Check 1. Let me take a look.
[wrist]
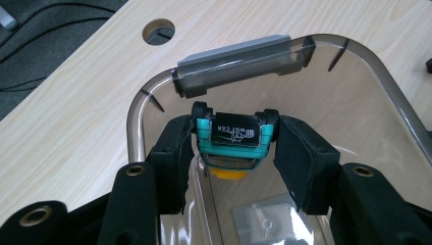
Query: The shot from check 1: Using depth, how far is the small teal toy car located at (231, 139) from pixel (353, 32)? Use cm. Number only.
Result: 30.1
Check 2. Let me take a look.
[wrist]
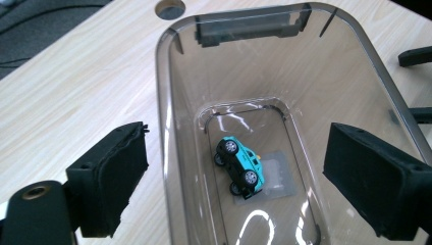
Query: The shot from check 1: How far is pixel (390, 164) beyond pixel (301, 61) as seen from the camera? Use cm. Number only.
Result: 8.1
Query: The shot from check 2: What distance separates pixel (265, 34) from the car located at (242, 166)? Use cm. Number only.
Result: 12.7
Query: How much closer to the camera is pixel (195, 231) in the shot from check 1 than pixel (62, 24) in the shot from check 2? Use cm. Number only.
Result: 94.7
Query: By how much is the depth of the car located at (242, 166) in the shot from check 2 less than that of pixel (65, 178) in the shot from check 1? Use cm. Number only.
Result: 4.0
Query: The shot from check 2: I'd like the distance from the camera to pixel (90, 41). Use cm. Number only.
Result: 33.3
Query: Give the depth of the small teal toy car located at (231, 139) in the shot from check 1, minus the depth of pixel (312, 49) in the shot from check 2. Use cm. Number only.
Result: -11.4
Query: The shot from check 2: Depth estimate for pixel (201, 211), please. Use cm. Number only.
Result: 24.6
